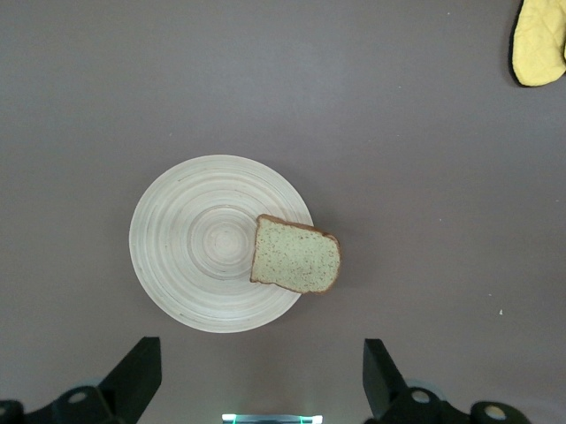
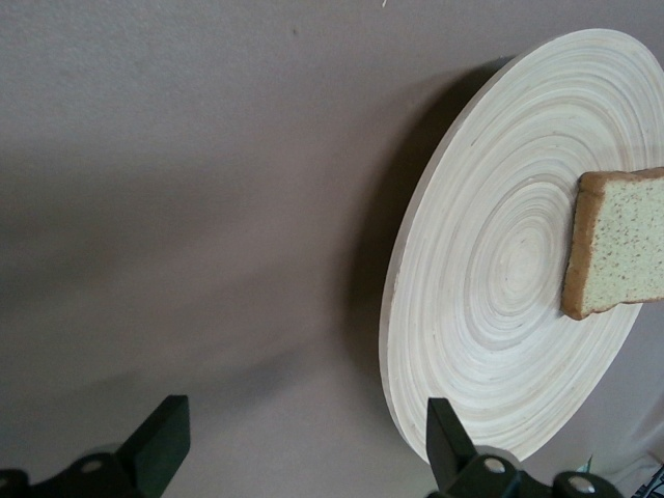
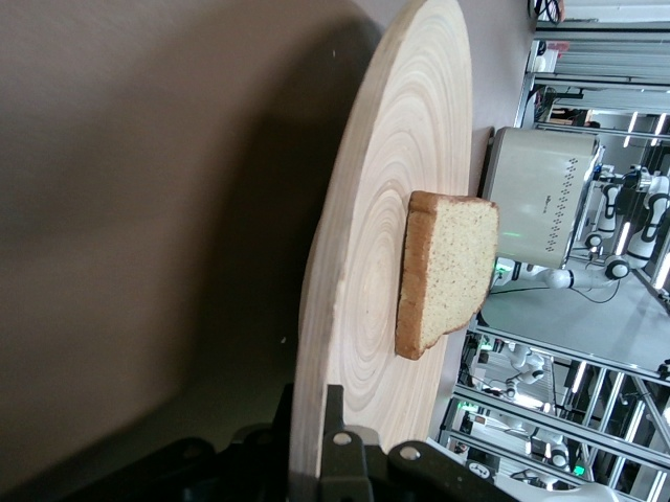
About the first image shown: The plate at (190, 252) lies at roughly 22.8 inches from the camera.
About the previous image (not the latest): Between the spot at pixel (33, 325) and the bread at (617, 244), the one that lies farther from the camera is the bread at (617, 244).
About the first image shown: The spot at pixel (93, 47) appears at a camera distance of 20.2 inches.
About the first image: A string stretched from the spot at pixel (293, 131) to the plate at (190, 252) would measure 10.4 inches.
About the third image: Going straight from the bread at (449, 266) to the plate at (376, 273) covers 2.8 inches.
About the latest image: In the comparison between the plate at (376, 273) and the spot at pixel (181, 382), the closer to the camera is the spot at pixel (181, 382).
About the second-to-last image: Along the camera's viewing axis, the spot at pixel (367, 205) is 8.5 inches out.
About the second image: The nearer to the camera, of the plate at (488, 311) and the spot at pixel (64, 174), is the spot at pixel (64, 174).
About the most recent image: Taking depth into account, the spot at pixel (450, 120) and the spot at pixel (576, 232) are 24.0 inches apart.
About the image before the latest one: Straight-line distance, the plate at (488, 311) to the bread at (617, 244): 4.6 inches.
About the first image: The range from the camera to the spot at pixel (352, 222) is 23.3 inches.
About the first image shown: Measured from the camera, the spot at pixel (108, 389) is 4.5 inches away.
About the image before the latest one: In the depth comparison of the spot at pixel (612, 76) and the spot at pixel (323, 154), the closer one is the spot at pixel (323, 154).
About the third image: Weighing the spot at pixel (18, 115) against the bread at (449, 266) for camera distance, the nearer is the spot at pixel (18, 115).
